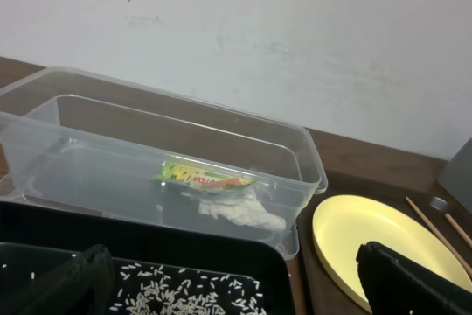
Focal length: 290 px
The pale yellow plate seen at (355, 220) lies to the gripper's right.
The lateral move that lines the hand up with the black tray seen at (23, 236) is 0.183 m to the left.
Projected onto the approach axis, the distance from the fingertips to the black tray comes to 0.118 m.
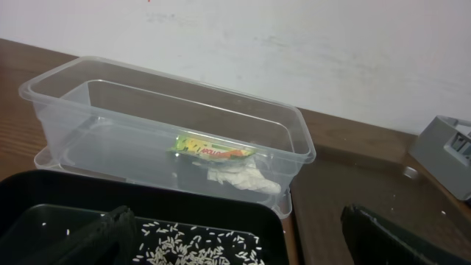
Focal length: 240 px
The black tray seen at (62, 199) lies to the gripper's left.
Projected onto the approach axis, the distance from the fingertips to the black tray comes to 0.118 m.
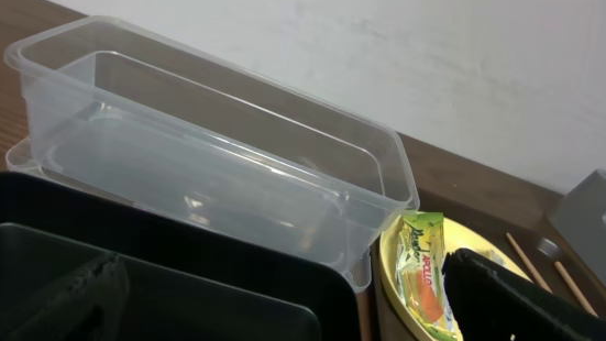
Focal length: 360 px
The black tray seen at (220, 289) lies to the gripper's left.
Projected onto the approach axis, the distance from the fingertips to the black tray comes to 0.118 m.
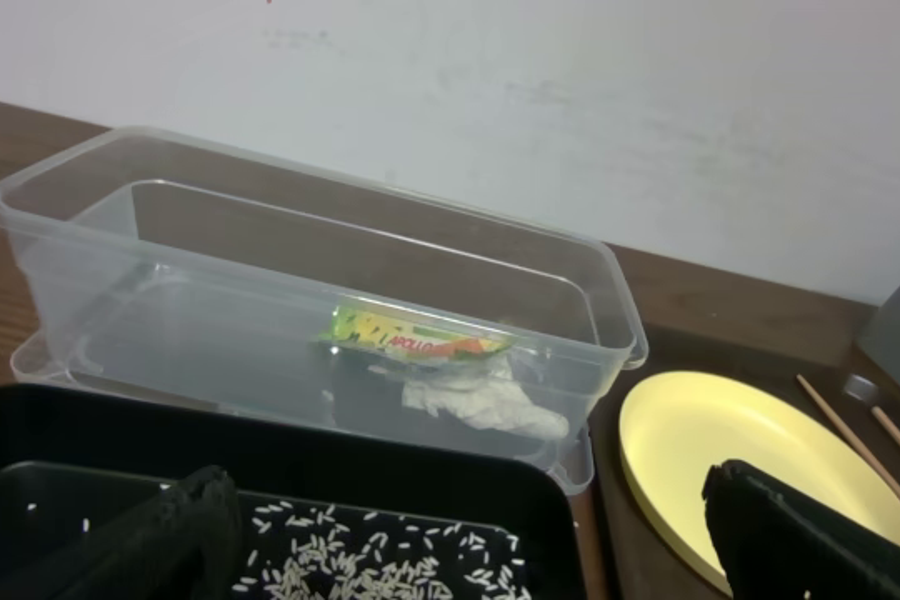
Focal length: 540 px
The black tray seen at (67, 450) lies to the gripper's left.
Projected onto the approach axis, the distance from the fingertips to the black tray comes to 0.118 m.
